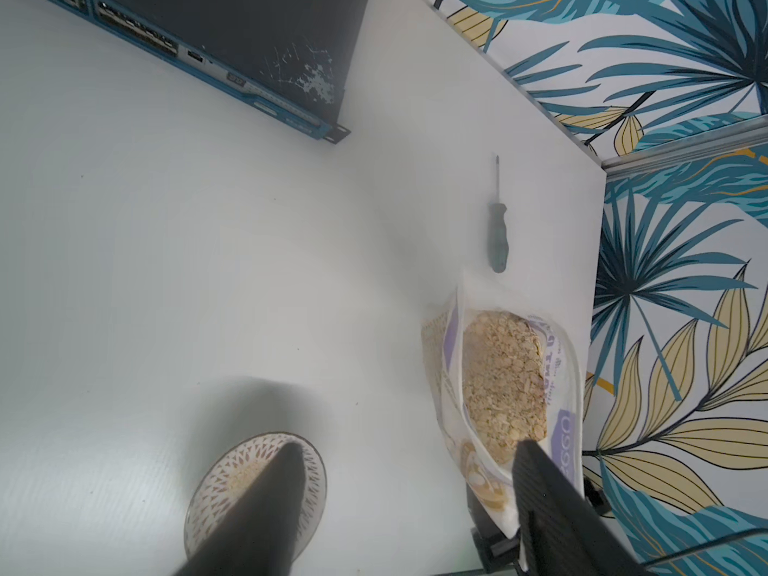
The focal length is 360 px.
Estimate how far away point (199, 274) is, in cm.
34.5
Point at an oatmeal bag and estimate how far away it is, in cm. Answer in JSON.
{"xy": [471, 353], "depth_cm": 19.4}
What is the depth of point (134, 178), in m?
0.32
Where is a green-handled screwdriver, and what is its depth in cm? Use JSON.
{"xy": [497, 208], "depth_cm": 56.9}
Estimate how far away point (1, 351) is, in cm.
26.8
